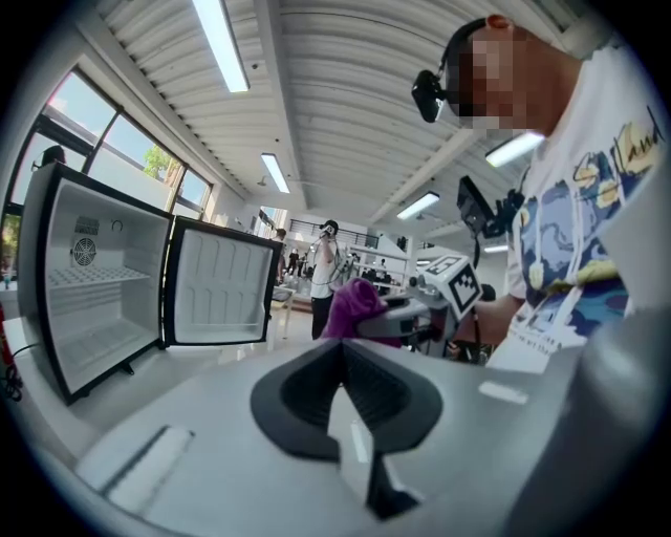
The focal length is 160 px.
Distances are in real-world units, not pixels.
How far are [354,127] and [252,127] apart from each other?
1433mm

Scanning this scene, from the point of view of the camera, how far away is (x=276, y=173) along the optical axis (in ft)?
7.445

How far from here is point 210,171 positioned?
2422 millimetres

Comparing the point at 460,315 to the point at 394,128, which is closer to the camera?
the point at 460,315

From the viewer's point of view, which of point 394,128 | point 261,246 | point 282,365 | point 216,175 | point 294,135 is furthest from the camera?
point 216,175

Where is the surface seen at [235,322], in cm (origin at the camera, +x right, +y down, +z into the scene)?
(-38.8, 22.6, 50.8)

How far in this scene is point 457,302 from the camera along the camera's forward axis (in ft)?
0.581

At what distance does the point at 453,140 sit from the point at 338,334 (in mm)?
2199

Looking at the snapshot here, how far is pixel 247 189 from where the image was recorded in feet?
11.735

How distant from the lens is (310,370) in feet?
0.239

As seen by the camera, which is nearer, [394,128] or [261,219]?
[394,128]

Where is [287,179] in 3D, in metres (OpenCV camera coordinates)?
(-1.054, -1.715, 2.956)

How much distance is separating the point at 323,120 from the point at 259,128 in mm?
958

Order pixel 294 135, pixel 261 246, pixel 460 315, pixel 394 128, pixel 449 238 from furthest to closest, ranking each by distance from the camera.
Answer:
pixel 449 238
pixel 294 135
pixel 394 128
pixel 261 246
pixel 460 315

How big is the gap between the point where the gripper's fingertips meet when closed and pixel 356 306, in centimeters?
6.4

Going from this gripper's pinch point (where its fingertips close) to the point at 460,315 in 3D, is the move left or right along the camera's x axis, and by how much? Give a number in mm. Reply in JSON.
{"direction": "right", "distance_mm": 157}

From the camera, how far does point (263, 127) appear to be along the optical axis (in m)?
1.649

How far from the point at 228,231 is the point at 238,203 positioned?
397.9 centimetres

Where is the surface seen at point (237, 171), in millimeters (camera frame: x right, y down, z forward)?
(-2221, -2001, 2819)

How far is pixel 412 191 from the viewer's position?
2.437 m

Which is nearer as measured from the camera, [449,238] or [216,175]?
[216,175]

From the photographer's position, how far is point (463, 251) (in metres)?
3.518

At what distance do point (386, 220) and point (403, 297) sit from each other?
3869 millimetres

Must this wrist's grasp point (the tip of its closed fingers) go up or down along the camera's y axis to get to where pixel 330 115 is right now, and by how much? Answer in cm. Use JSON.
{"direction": "up", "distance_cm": 173.3}

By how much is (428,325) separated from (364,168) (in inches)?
106.55

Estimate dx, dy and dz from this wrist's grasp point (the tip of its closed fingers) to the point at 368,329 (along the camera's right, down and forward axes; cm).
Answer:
(2.7, 2.5, 6.2)

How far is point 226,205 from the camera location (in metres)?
3.163
